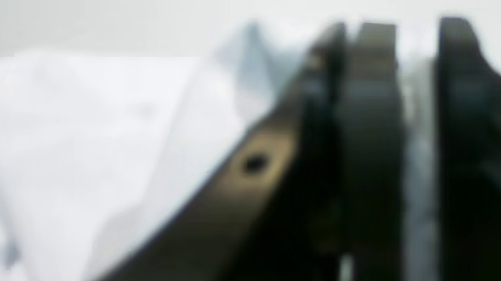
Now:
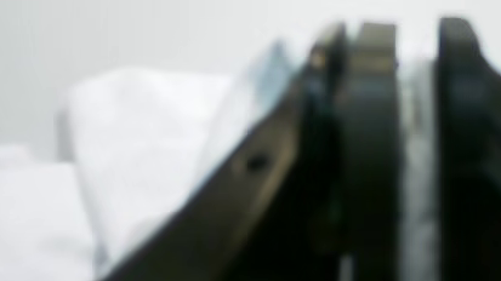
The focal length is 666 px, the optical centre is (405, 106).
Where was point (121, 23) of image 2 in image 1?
out of view
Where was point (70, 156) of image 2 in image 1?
out of view
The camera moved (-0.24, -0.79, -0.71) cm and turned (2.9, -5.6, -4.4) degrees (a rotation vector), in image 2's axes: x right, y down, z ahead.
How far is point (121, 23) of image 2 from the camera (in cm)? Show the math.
In image 1: out of view, so can't triangulate
Depth by eye ≈ 31.5 cm
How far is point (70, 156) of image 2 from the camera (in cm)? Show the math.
In image 1: out of view, so can't triangulate
Depth by eye ≈ 27.7 cm
